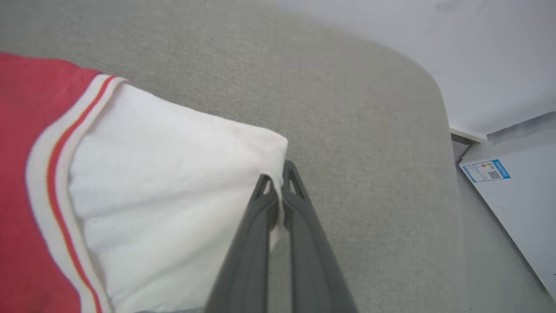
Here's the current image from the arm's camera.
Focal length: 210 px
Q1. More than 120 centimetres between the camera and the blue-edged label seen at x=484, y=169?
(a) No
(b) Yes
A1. a

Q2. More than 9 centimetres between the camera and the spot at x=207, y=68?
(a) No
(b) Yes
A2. b

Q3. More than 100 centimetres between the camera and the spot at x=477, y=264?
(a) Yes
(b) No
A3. b

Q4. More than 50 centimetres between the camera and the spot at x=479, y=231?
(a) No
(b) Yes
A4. b

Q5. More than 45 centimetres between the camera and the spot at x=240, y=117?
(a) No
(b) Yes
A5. a

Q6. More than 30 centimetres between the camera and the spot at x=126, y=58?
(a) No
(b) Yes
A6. a

